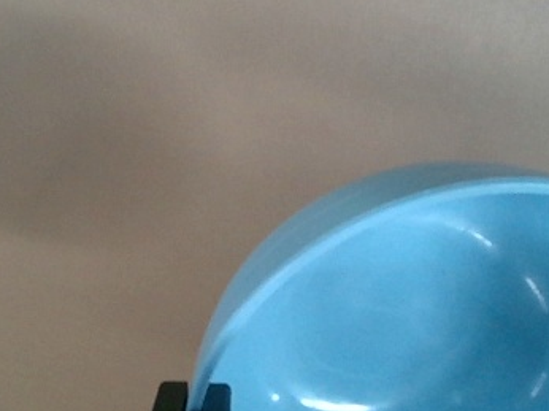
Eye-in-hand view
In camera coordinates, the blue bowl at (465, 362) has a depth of 199 mm.
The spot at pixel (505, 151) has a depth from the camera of 436 mm.
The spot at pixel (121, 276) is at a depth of 424 mm.
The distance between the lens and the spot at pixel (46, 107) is 370 mm.
